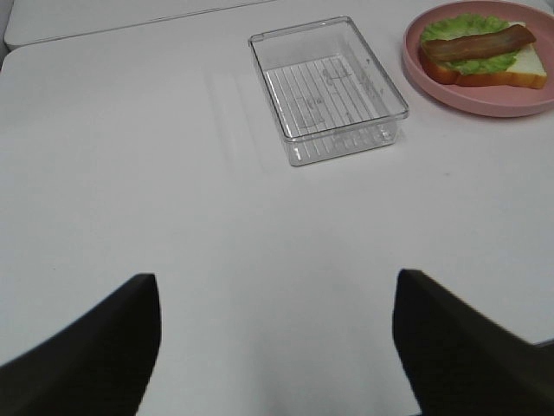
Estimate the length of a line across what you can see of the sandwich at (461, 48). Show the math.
Real size ≈ 13.6 cm
Endpoints: (420, 47), (536, 52)
Apparent size = sqrt((536 - 420)^2 + (52 - 47)^2) = 116 px
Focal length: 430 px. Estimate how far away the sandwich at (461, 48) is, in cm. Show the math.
Distance from the camera = focal length * real size / apparent size = 430 * 13.6 / 116 = 50.4 cm
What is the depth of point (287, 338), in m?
0.351
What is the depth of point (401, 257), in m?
0.390
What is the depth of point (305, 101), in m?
0.527
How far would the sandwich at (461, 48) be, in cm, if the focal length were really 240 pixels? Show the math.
Distance from the camera = focal length * real size / apparent size = 240 * 13.6 / 116 = 28.1 cm
